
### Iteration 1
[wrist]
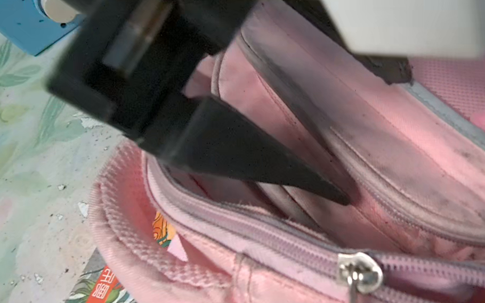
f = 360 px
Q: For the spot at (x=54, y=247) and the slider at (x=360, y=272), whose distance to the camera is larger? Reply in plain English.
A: Out of the spot at (x=54, y=247) and the slider at (x=360, y=272), the one further from the camera is the spot at (x=54, y=247).
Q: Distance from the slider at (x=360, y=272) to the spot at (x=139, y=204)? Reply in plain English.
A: The actual distance between the spot at (x=139, y=204) and the slider at (x=360, y=272) is close to 91 millimetres.
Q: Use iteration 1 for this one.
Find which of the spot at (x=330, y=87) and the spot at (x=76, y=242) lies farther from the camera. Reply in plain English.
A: Of the spot at (x=330, y=87) and the spot at (x=76, y=242), the more distant from the viewpoint is the spot at (x=76, y=242).

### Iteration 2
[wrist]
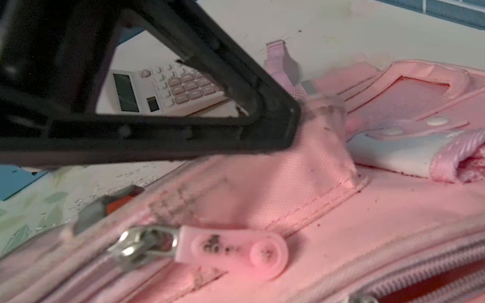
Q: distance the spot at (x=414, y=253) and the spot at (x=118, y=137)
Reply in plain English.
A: The vector from the spot at (x=414, y=253) to the spot at (x=118, y=137) has a length of 84 millimetres.

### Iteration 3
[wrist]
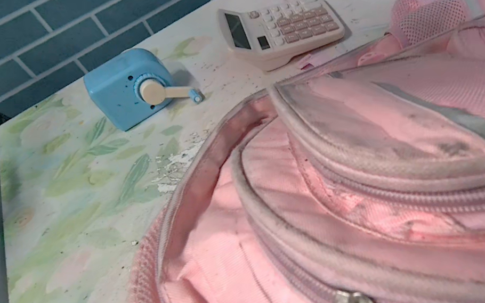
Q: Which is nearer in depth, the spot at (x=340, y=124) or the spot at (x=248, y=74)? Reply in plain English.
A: Measured from the camera, the closer of the spot at (x=340, y=124) and the spot at (x=248, y=74) is the spot at (x=340, y=124).
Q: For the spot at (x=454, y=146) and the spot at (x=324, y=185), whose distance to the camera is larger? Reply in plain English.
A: As for the spot at (x=454, y=146) and the spot at (x=324, y=185), the farther away is the spot at (x=324, y=185).
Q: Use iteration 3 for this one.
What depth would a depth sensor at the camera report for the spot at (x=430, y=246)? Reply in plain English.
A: The spot at (x=430, y=246) is at a depth of 90 millimetres.
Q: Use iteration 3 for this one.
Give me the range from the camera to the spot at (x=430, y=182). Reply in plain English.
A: The scene depth at the spot at (x=430, y=182) is 89 millimetres.

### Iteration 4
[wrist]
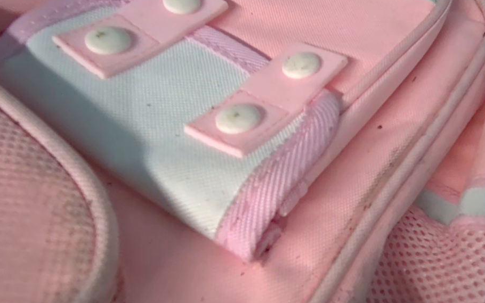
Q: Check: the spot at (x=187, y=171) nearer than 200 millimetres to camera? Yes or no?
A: yes
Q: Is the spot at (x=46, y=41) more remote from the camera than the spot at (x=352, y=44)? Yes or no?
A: yes
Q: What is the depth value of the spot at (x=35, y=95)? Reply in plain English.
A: From the viewpoint of this photo, the spot at (x=35, y=95) is 151 millimetres away.

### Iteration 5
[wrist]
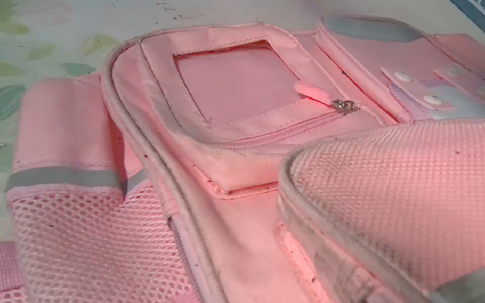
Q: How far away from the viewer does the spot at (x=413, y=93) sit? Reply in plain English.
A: The range from the camera to the spot at (x=413, y=93) is 231 millimetres.
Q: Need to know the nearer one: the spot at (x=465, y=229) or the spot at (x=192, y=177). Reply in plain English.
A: In the depth comparison of the spot at (x=465, y=229) and the spot at (x=192, y=177), the closer one is the spot at (x=465, y=229).
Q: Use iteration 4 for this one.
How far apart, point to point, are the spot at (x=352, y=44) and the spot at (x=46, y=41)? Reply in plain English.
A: The distance separating the spot at (x=352, y=44) and the spot at (x=46, y=41) is roughly 116 millimetres.
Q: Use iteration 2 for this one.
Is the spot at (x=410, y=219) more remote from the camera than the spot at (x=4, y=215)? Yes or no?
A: no
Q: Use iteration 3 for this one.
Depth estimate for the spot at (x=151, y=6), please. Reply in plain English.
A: The depth of the spot at (x=151, y=6) is 727 millimetres.
